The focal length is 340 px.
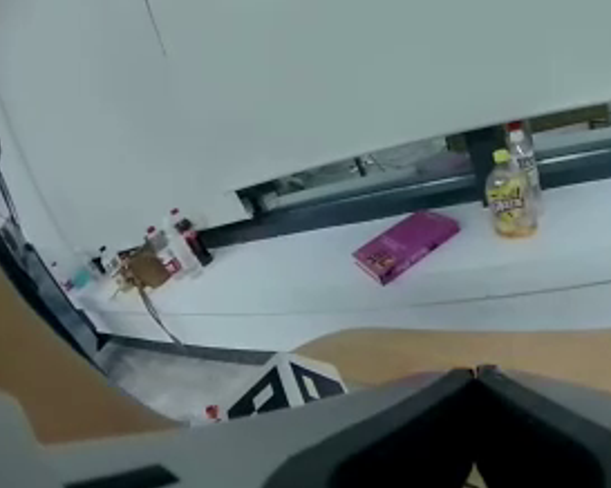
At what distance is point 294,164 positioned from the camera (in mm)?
969

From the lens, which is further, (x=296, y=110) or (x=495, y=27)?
(x=296, y=110)

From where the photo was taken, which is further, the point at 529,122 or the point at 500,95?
the point at 529,122

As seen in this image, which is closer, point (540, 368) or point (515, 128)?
point (540, 368)

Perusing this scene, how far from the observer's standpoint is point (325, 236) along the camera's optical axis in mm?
1120

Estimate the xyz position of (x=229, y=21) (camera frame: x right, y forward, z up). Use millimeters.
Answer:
(-238, 833, 549)

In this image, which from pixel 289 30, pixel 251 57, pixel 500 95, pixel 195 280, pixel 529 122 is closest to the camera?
pixel 500 95

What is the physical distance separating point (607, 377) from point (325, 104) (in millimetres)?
800

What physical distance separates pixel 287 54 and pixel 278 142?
9.34 inches

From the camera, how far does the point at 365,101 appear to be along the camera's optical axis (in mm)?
758

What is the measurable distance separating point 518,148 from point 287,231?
33.70 inches

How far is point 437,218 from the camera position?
83.2 cm

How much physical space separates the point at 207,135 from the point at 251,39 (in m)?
0.348

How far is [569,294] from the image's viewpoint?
57.1 cm

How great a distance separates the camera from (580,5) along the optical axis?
1.305ft

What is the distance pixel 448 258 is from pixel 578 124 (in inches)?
23.11

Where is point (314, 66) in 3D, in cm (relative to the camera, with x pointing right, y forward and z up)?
(-0.4, 77.7, 41.6)

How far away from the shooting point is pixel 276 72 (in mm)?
841

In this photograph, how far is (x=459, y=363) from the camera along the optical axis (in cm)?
41.7

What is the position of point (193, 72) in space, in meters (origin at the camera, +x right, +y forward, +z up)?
(-0.352, 0.984, 0.470)

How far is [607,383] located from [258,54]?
976 mm

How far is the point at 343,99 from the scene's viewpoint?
786 millimetres

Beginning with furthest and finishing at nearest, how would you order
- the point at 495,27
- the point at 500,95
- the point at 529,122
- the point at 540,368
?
the point at 529,122, the point at 500,95, the point at 495,27, the point at 540,368
